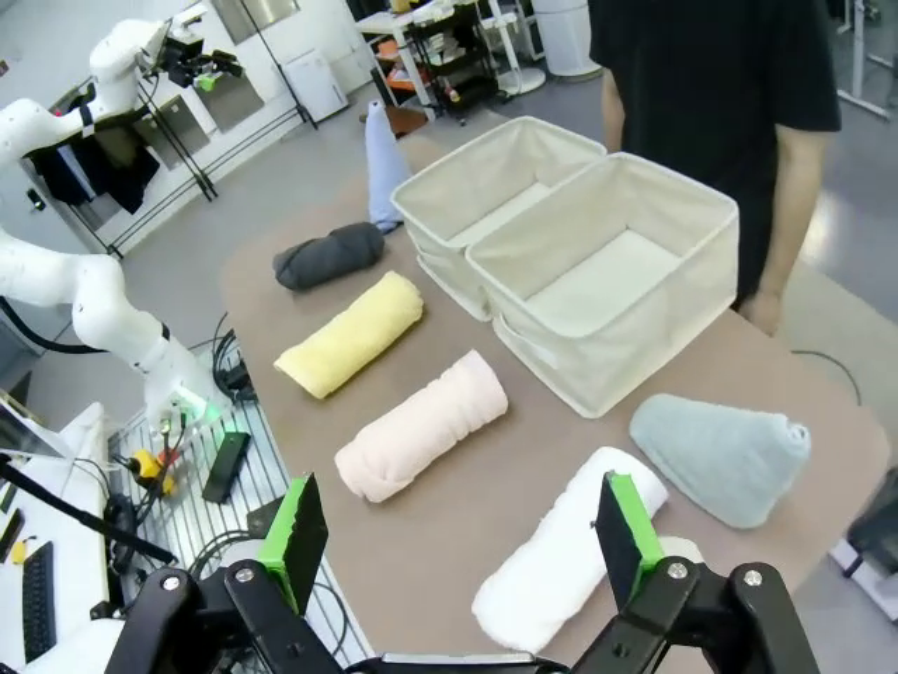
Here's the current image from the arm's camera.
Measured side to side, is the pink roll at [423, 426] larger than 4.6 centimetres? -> Yes
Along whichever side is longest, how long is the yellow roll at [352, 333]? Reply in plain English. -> Maybe 21.8 centimetres.
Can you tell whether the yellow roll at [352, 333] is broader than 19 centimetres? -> No
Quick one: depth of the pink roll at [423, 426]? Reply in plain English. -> Looks like 56.5 centimetres.
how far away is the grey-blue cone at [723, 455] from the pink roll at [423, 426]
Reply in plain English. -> The distance is about 32.0 centimetres.
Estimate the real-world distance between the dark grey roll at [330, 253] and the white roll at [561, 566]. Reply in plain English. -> Around 65.6 centimetres.
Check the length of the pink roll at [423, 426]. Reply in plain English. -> My estimate is 21.0 centimetres.
